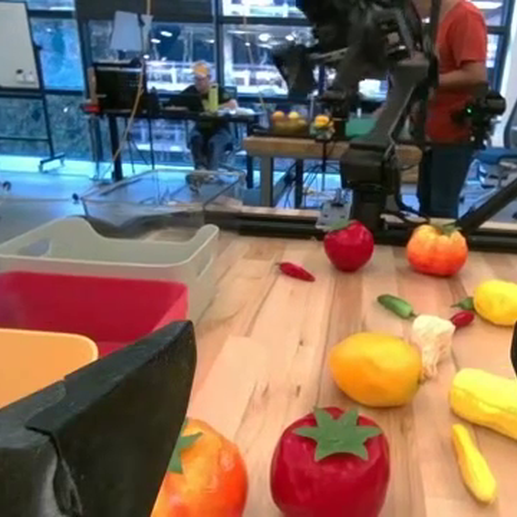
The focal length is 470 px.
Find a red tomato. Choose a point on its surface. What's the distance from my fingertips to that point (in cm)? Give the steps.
Where the fingertips would meet: pixel (355, 344), depth ≈ 11.0 cm
Red tomato: pixel (331, 487), depth ≈ 23.0 cm
Forward = object depth − fingertip depth = 23.0 − 11.0 = 12.0 cm
Right of the fingertips ≈ -0.1 cm
Down from the fingertips ≈ 9.2 cm
Straight-line distance = √(forward² + right² + down²) = √(12.0² + (-0.1)² + 9.2²) = 15.1 cm
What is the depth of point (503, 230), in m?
0.778
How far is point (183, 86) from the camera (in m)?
3.877
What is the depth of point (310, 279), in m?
0.602
